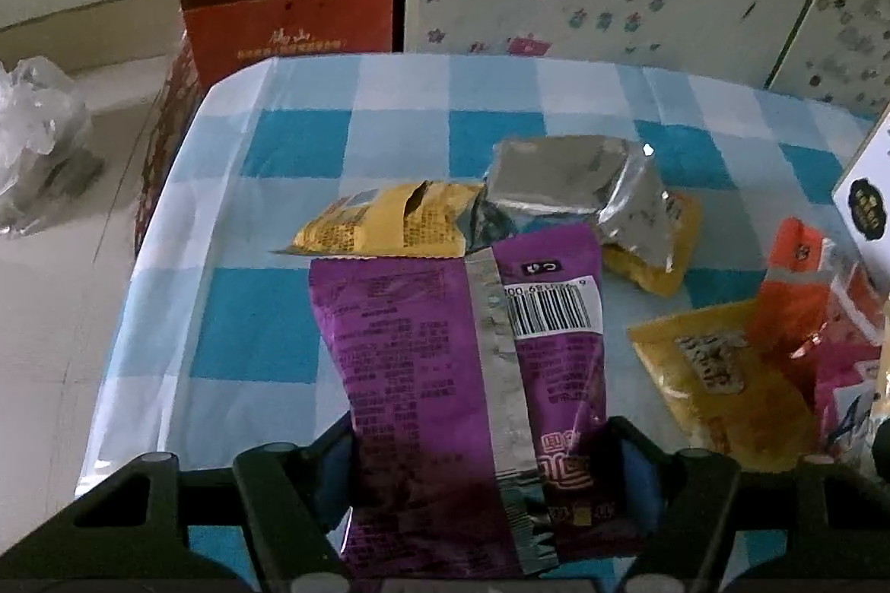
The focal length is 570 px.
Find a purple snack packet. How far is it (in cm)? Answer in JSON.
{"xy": [456, 403], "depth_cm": 12.9}
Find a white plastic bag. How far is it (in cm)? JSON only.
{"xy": [20, 128], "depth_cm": 46.2}
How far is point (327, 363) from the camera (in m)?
0.216
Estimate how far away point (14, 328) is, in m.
0.473
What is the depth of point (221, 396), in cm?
20.3
